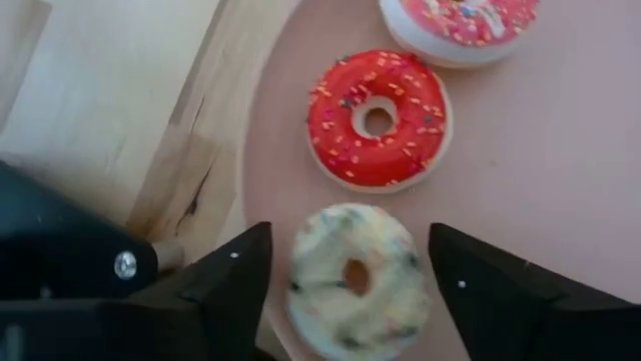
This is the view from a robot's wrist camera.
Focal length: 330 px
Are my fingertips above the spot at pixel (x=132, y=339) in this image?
yes

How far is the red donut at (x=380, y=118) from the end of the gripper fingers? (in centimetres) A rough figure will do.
4 cm

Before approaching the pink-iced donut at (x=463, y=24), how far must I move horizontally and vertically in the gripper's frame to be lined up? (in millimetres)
33 mm to the right, then 68 mm up

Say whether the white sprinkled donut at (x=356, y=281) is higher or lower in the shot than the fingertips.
lower

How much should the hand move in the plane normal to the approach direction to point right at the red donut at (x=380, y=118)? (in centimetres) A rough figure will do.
1 cm to the right, then 4 cm up

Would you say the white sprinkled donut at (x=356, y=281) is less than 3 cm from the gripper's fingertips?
yes

